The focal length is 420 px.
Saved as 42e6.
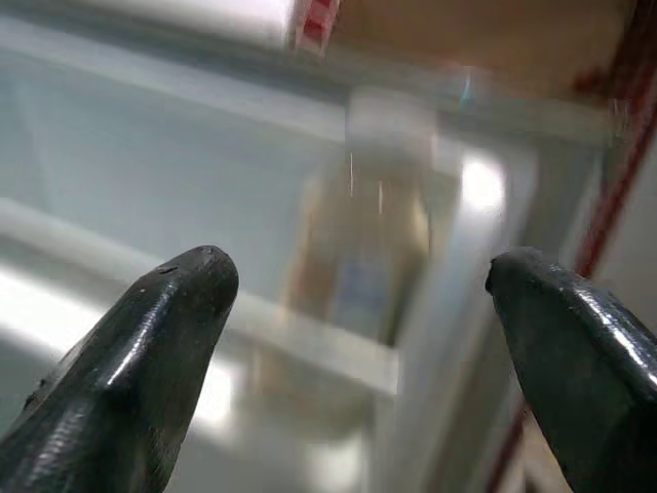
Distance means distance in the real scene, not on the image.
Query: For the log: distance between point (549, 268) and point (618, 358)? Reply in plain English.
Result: Straight-line distance, point (549, 268) to point (618, 358): 2.4 centimeters.
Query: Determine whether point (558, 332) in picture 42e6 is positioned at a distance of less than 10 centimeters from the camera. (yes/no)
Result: yes
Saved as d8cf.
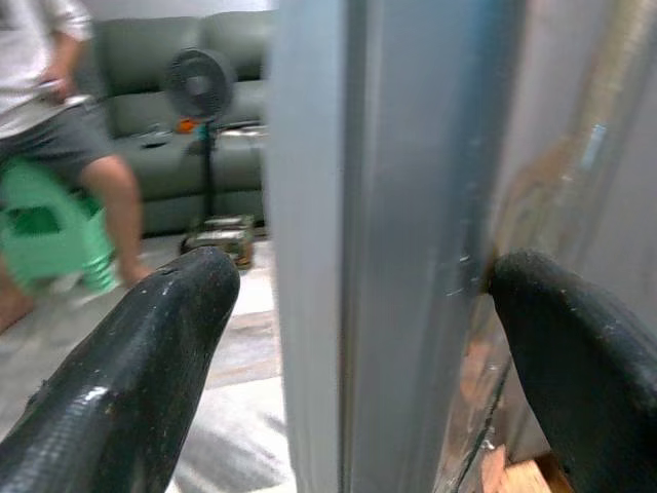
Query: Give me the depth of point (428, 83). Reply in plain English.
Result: The range from the camera to point (428, 83) is 7.9 centimeters.
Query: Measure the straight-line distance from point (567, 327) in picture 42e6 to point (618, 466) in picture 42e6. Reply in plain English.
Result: The direct distance between point (567, 327) in picture 42e6 and point (618, 466) in picture 42e6 works out to 2.1 centimeters.
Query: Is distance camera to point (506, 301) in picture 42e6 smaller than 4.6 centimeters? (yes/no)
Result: no
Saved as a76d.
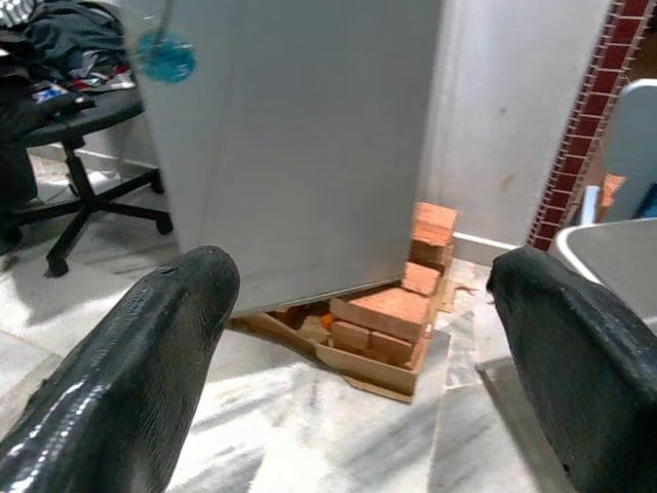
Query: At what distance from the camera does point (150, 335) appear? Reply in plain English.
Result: Relative to the camera, point (150, 335) sits at a depth of 6.4 centimeters.
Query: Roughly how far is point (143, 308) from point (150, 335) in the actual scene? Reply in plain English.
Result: The vector from point (143, 308) to point (150, 335) has a length of 0.6 centimeters.
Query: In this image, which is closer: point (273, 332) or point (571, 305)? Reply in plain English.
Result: Between point (273, 332) and point (571, 305), the lens is nearest to point (571, 305).
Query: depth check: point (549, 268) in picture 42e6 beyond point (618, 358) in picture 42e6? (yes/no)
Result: yes
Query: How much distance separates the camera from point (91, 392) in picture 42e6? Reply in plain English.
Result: Looking through the camera, point (91, 392) in picture 42e6 is about 5.6 centimeters away.
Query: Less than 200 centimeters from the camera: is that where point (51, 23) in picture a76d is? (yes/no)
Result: yes
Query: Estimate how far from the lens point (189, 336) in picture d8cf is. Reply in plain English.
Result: Point (189, 336) in picture d8cf has a depth from the camera of 7.6 centimeters.
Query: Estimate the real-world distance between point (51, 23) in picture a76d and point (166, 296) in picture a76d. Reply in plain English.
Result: Between point (51, 23) in picture a76d and point (166, 296) in picture a76d, the distance is 136.0 centimeters.
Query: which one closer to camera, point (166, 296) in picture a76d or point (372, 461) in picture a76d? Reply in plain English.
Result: In the depth comparison of point (166, 296) in picture a76d and point (372, 461) in picture a76d, the closer one is point (166, 296) in picture a76d.
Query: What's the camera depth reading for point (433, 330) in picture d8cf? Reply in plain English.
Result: The distance from the camera to point (433, 330) in picture d8cf is 10.0 centimeters.
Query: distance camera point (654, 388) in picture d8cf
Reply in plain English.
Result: Point (654, 388) in picture d8cf has a depth from the camera of 5.3 centimeters.
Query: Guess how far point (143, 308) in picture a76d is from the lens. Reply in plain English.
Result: Along the camera's viewing axis, point (143, 308) in picture a76d is 6.8 centimeters out.
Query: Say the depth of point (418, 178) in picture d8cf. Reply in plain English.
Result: From where the picture was taken, point (418, 178) in picture d8cf is about 8.5 centimeters away.
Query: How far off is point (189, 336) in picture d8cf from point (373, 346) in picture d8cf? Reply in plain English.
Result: The direct distance between point (373, 346) in picture d8cf and point (189, 336) in picture d8cf works out to 4.9 centimeters.
